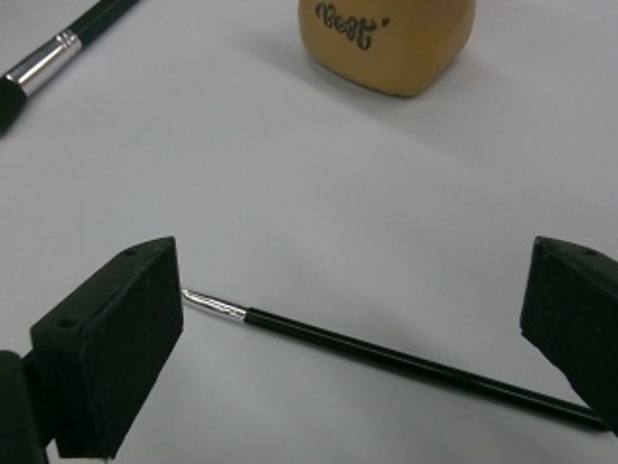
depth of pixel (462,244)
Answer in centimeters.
15.7cm from the camera.
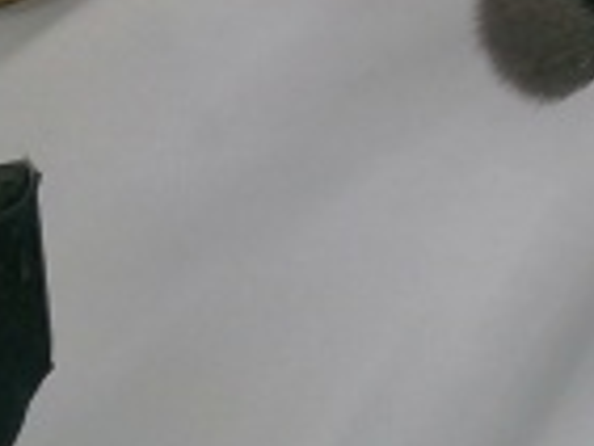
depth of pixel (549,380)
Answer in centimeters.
22.4cm from the camera.
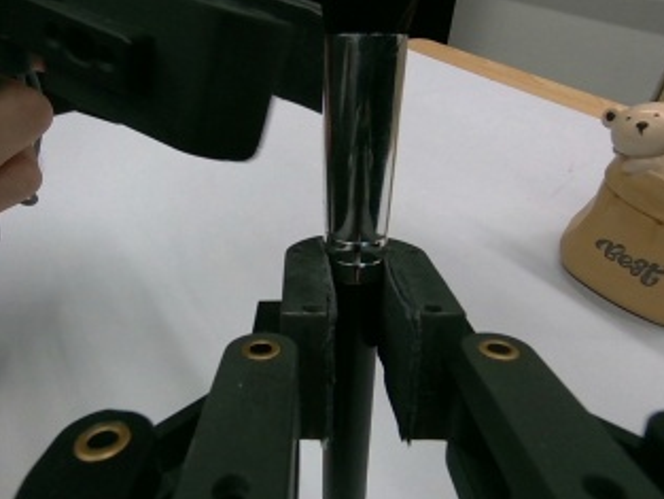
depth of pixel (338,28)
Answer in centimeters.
7.6cm from the camera.
